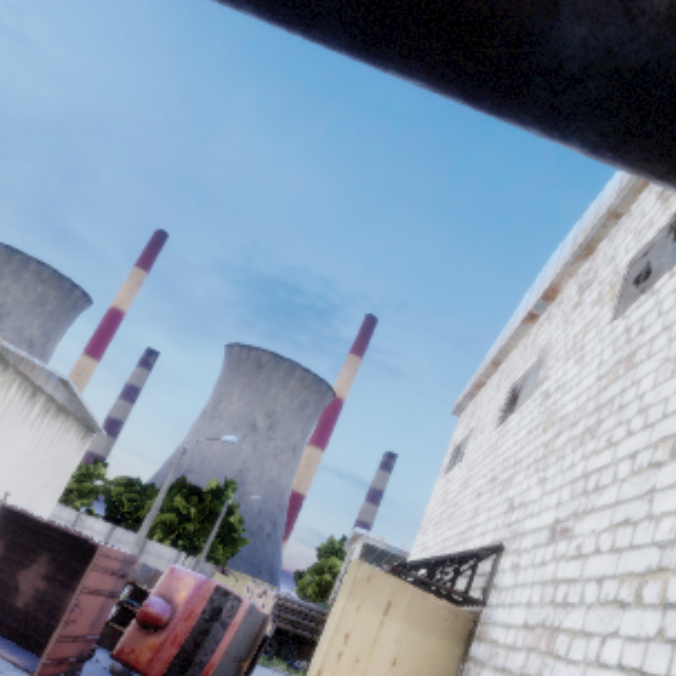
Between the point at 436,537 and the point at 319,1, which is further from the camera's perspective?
the point at 436,537

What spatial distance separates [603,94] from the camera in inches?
63.9

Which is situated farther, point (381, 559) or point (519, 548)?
point (381, 559)

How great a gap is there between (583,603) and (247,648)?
51.3 ft

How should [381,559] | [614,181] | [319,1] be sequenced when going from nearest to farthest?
[319,1] → [614,181] → [381,559]

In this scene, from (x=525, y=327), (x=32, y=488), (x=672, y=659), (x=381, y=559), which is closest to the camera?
(x=672, y=659)

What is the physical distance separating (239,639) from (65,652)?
16.0 ft

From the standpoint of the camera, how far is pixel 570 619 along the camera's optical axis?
21.9 feet

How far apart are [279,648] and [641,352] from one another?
3731cm

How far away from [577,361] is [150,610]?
13957mm

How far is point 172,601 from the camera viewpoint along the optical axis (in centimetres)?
1939

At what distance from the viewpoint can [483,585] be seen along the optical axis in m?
10.8

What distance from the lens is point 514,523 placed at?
10.4 meters

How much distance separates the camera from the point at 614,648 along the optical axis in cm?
546

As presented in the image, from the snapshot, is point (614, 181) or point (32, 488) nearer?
point (614, 181)

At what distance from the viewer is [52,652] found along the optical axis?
51.0ft

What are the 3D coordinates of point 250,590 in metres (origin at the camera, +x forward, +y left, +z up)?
(41.39, 4.87, -14.75)

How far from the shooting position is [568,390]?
10.4 metres

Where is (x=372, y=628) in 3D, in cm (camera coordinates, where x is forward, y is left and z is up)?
(904, -48, -378)

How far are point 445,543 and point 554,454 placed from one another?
7060 millimetres

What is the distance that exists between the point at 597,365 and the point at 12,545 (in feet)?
57.0

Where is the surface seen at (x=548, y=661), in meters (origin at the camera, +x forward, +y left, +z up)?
(6.79, -2.13, -3.27)

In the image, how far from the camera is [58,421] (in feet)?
122
